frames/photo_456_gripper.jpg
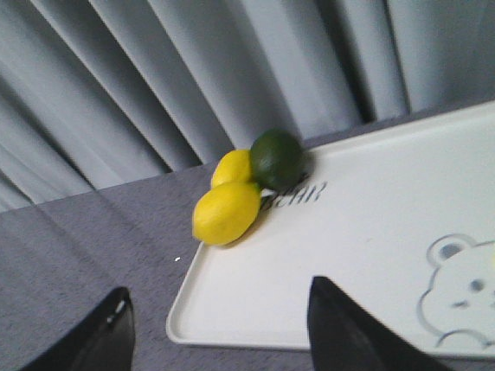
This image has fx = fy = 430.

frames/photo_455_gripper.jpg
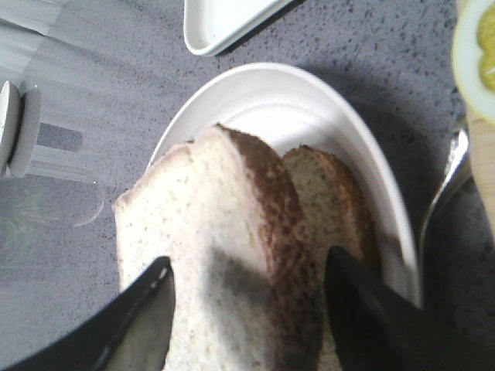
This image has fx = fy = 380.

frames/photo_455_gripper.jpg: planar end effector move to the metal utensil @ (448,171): Right by 6 cm and up by 3 cm
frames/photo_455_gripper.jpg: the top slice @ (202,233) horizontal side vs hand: Left
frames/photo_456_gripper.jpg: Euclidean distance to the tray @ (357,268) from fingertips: 30 cm
